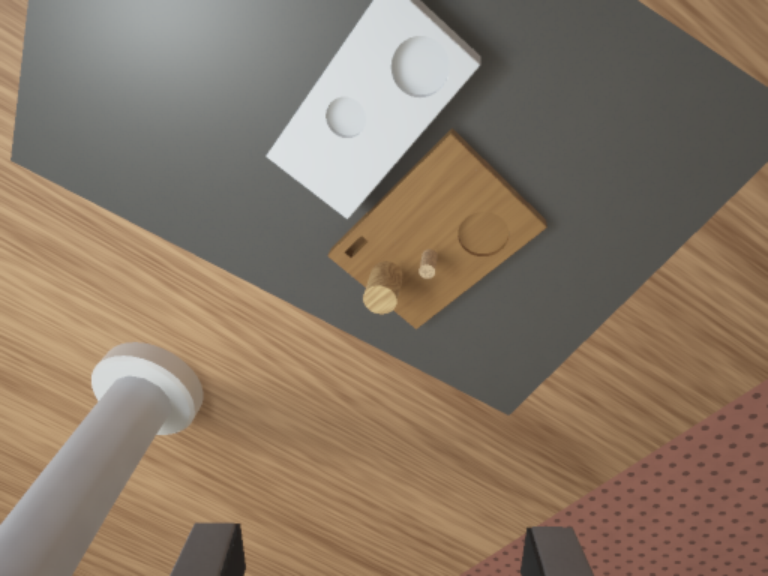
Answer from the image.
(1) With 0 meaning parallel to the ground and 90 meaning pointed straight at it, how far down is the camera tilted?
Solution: 56°
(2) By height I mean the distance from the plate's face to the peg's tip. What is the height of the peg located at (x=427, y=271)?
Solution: 0.020 meters
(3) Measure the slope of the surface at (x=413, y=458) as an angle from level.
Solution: 0°
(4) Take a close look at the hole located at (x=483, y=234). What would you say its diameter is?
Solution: 0.031 meters
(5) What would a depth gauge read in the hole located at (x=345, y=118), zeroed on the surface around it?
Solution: 0.005 meters
